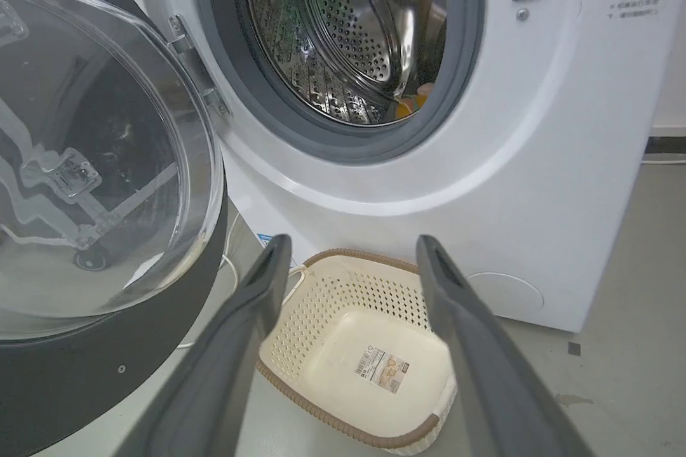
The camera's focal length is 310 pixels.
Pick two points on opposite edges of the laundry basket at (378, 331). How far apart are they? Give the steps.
Physical span ≈ 24.6 cm
Edges: (332, 427), (411, 264)
Span in pixels = sqrt((411 - 332)^2 + (427 - 264)^2) = 181 px
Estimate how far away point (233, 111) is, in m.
0.476
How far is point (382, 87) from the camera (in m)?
0.737
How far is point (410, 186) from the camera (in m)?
0.420
